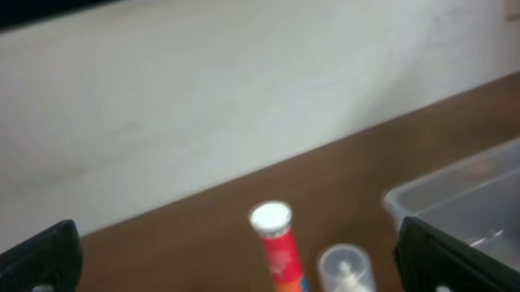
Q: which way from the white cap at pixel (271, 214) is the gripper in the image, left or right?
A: left
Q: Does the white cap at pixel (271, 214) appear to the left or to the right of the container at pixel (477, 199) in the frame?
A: left
